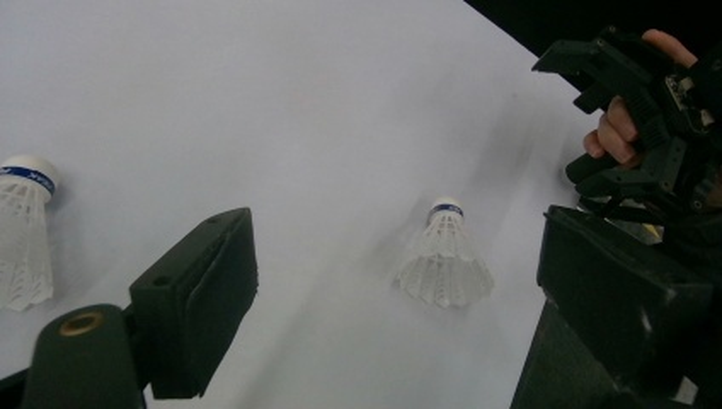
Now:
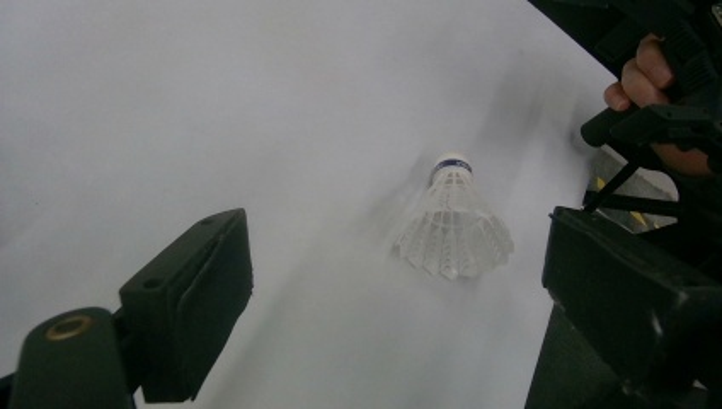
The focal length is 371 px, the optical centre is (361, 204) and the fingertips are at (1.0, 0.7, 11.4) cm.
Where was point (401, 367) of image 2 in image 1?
[401, 381]
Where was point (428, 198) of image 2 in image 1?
[424, 238]
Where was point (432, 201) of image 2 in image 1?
[428, 241]
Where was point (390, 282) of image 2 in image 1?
[392, 310]
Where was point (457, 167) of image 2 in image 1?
[449, 212]
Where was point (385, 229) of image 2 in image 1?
[388, 264]
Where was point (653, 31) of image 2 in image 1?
[619, 94]
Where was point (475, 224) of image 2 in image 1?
[465, 260]
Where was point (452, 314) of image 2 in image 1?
[444, 338]
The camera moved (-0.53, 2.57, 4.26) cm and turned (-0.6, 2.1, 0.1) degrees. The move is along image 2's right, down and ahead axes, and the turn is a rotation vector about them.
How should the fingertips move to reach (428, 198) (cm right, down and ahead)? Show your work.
In image 1: (424, 238)
Lens distortion: small
Corrected for the turn = (424, 238) rotated by (0.6, -2.1, -0.1) degrees = (410, 234)
Disparity in y = 234 - 198 = 36 px
Pixels from centre = 234 - 204 = 30 px
Depth = (focal length * move down - pixels from centre * move ahead) / disparity = (371 * 2.57 - 30 * 4.26) / 36 = (953.47 - 127.8) / 36 = 825.67 / 36 = 22.9 cm
Right of the camera = (x - centre x) * depth / focal length = (428 - 361) * 22.9 / 371 = 4.1 cm
Down from the camera = (y - centre y) * depth / focal length = (198 - 204) * 22.9 / 371 = -0.4 cm
Offset = (right, down, depth) - fingertips = (4.1, -0.4, 22.9) - (1.0, 0.7, 11.4) = (3.1, -1.1, 11.5) cm
Would closing now pinch that exact spot? no
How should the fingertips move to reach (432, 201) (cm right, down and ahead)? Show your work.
In image 1: (428, 241)
Lens distortion: small
Corrected for the turn = (428, 241) rotated by (0.6, -2.1, -0.1) degrees = (414, 237)
Disparity in y = 237 - 201 = 36 px
Pixels from centre = 237 - 204 = 33 px
Depth = (focal length * move down - pixels from centre * move ahead) / disparity = (371 * 2.57 - 33 * 4.26) / 36 = (953.47 - 140.58) / 36 = 812.89 / 36 = 22.6 cm
Right of the camera = (x - centre x) * depth / focal length = (432 - 361) * 22.6 / 371 = 4.3 cm
Down from the camera = (y - centre y) * depth / focal length = (201 - 204) * 22.6 / 371 = -0.2 cm
Offset = (right, down, depth) - fingertips = (4.3, -0.2, 22.6) - (1.0, 0.7, 11.4) = (3.3, -0.9, 11.2) cm
Would closing now pinch that exact spot? no
